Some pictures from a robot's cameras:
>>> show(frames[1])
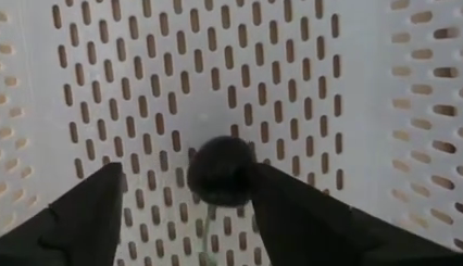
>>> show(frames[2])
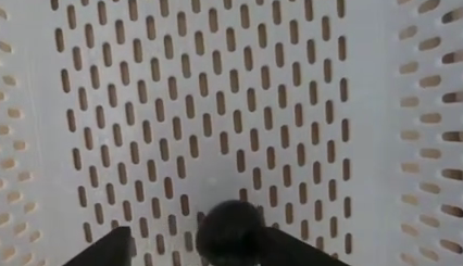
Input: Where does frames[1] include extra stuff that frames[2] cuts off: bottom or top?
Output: Bottom
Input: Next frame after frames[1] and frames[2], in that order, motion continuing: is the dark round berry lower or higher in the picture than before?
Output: Lower
